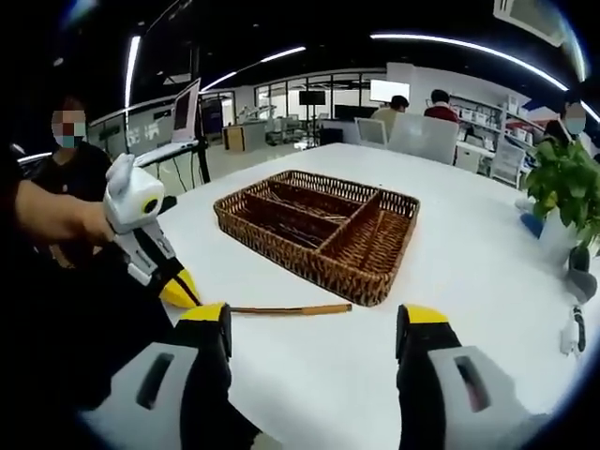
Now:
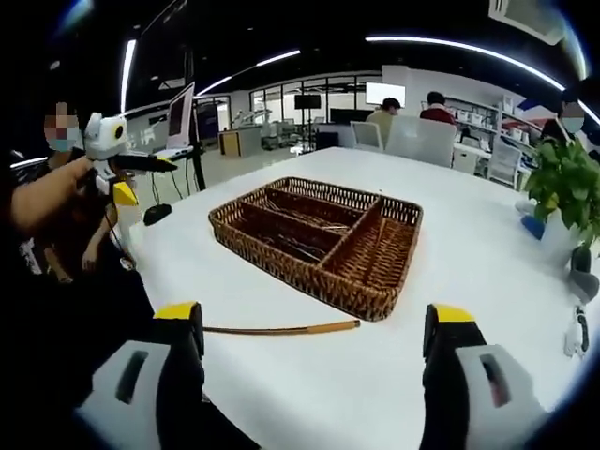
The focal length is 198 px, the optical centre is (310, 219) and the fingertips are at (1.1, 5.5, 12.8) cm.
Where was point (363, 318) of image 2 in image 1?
[357, 303]
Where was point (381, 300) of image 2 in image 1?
[374, 284]
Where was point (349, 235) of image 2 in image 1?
[346, 225]
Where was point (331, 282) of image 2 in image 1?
[328, 267]
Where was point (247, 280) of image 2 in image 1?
[248, 265]
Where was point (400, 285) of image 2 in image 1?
[394, 271]
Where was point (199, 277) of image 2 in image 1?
[203, 262]
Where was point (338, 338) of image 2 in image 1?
[332, 321]
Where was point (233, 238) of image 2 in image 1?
[237, 226]
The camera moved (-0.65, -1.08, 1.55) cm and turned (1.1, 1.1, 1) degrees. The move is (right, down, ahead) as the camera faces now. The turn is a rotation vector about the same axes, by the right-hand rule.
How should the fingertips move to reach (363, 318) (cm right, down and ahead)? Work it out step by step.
Match in image 1: (357, 303)
Lens distortion: too large to triangulate
Estimated depth ~ 21.2 cm
Right of the camera ~ 6.4 cm
Down from the camera ~ 12.1 cm
From the fingertips = (right, down, depth) - fingertips = (6.4, 12.1, 21.2) - (1.1, 5.5, 12.8) = (5.3, 6.6, 8.4) cm
Would closing now pinch that exact spot? no
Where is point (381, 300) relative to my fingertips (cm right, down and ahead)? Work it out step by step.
Match in image 1: (374, 284)
Lens distortion: too large to triangulate
Estimated depth ~ 18.7 cm
Right of the camera ~ 7.4 cm
Down from the camera ~ 8.6 cm
From the fingertips = (right, down, depth) - fingertips = (7.4, 8.6, 18.7) - (1.1, 5.5, 12.8) = (6.3, 3.1, 5.9) cm
Would closing now pinch that exact spot? no
